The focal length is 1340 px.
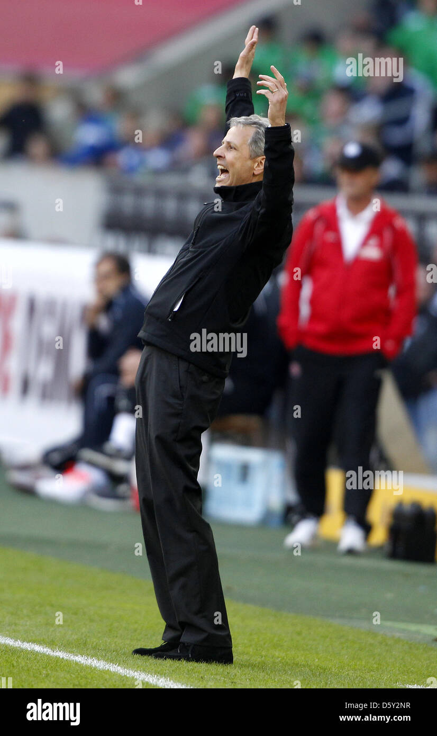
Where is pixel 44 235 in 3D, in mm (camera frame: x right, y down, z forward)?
(-2218, -1679, 16984)

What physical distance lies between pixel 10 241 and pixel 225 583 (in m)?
6.33

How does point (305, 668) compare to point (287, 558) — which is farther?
point (287, 558)

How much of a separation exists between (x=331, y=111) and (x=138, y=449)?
10.8 metres

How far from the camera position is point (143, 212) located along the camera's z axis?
15.0 m

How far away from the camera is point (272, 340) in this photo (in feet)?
33.1

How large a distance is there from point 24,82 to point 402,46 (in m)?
6.21

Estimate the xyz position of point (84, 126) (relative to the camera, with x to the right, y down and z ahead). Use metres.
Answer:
(-1.89, -3.40, 18.86)

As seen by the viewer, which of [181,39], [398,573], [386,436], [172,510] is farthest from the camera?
[181,39]

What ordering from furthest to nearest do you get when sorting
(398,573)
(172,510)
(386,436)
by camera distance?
(386,436) → (398,573) → (172,510)

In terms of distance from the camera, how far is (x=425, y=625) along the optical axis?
20.9ft

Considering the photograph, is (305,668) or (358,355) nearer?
(305,668)

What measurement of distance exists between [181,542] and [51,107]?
16.9 metres

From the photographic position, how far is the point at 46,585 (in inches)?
266

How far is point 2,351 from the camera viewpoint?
12.4 meters

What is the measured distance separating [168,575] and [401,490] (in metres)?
4.71

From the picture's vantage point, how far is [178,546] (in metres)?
4.91

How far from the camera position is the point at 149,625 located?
5.86m

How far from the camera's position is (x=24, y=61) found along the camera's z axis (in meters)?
21.4

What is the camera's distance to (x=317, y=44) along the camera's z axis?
17359mm

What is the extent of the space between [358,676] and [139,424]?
4.12 feet

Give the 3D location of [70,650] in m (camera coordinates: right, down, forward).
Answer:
(-0.56, 1.07, 5.04)

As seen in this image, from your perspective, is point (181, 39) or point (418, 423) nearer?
point (418, 423)
